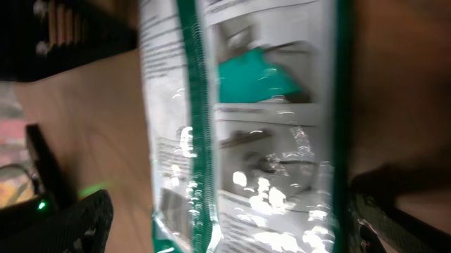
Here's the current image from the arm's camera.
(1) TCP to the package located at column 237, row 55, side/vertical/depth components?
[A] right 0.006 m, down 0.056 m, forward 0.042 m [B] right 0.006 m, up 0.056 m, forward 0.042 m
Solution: [B] right 0.006 m, up 0.056 m, forward 0.042 m
